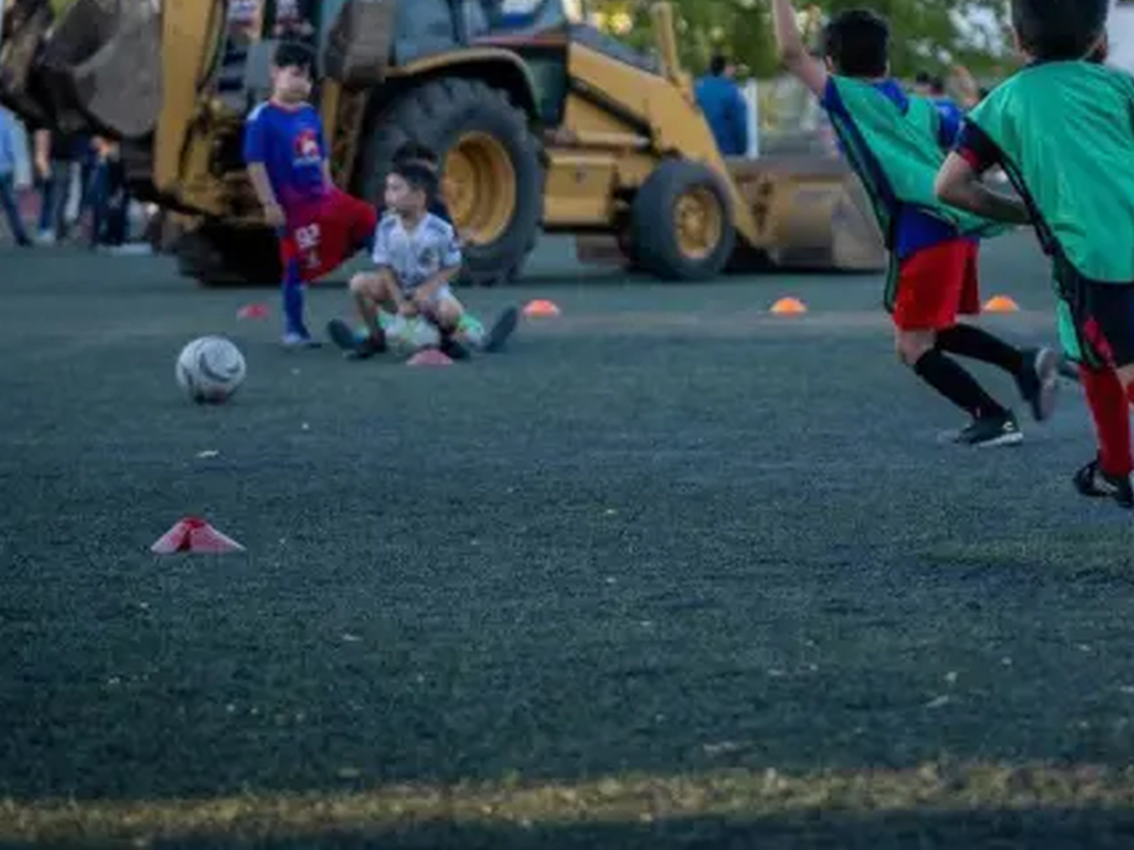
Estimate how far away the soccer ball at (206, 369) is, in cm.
1310.2
